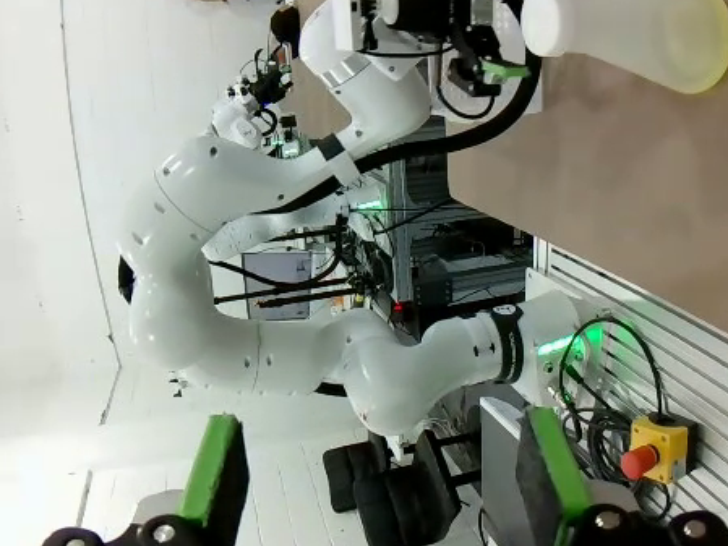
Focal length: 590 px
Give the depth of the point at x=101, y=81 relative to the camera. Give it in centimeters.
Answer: About 332.8 centimeters
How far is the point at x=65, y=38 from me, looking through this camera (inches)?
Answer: About 125.1 inches
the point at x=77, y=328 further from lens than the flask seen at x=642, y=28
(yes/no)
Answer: Yes
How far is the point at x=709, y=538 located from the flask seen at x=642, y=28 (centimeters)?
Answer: About 38.9 centimeters
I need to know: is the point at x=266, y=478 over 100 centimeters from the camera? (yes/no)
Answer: Yes
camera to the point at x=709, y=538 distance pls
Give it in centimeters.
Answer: About 8.3 centimeters
